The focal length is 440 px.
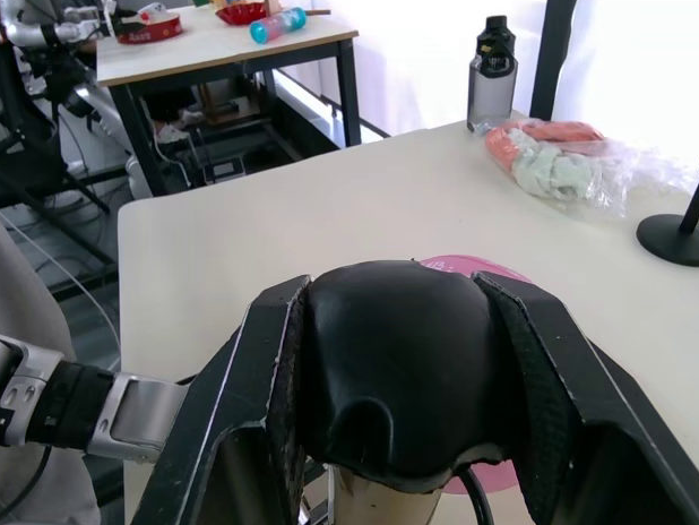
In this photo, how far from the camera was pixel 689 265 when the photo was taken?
0.528 metres

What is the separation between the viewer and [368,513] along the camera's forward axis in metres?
0.075

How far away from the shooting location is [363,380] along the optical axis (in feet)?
0.218

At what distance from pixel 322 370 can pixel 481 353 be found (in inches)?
1.00

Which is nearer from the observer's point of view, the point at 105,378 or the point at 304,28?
the point at 105,378

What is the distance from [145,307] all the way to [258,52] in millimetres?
1047

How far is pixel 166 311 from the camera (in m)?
0.553

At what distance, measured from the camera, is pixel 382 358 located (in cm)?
6.8

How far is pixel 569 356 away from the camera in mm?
62

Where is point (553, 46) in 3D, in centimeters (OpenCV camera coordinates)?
(43.0, -45.3, 91.3)

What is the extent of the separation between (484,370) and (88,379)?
346mm

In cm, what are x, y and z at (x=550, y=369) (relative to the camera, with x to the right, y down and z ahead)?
(2.8, 1.5, 6.2)

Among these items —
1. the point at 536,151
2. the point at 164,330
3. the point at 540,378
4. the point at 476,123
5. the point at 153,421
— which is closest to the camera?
the point at 540,378

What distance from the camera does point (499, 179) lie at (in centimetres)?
72.5

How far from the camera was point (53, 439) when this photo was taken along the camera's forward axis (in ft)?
1.029

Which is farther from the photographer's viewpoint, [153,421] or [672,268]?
[672,268]

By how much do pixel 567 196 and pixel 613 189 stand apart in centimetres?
6.2

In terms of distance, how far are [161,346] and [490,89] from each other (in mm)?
689

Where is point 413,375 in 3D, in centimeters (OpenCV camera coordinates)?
(1.0, 1.7, 6.6)

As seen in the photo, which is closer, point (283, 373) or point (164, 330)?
point (283, 373)

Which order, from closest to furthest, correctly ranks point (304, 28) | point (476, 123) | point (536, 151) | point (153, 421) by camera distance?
1. point (153, 421)
2. point (536, 151)
3. point (476, 123)
4. point (304, 28)

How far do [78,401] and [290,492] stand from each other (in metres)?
0.328

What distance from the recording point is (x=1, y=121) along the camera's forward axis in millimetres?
1556
